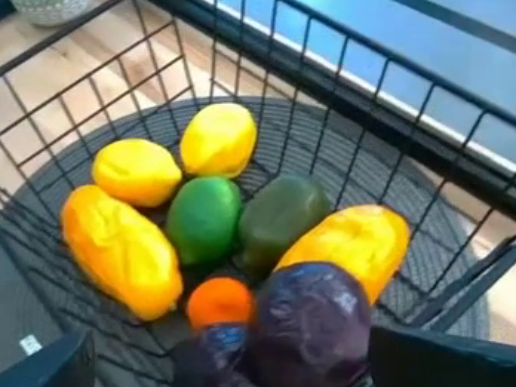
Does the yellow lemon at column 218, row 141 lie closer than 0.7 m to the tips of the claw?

yes

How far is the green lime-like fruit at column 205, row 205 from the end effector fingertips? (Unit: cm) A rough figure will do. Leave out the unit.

22

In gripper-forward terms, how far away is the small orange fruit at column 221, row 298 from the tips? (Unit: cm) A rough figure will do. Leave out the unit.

18

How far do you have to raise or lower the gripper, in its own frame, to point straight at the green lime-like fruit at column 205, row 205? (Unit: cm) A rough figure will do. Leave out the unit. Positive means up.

-2

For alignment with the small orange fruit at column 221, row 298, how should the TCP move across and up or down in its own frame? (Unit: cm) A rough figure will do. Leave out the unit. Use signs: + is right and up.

[1, -7]

